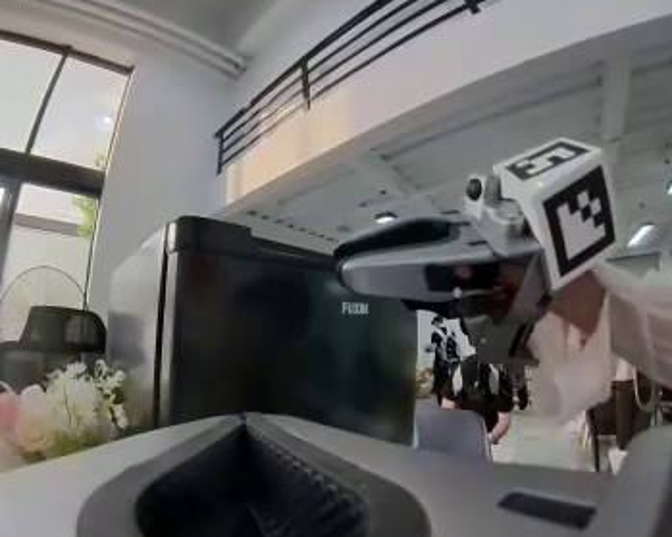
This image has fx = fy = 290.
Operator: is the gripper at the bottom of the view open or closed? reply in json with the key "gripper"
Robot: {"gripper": "open"}
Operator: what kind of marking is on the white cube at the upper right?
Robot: black and white square marker patterns
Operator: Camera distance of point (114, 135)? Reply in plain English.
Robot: Approximately 2.55 metres.
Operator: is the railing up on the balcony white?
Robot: no, the railing is black.
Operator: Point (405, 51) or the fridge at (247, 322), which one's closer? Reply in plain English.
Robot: The fridge at (247, 322) is closer.
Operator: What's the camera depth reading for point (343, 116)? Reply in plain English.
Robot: Maybe 2.05 metres.
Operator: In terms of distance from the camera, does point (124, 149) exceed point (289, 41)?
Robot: No
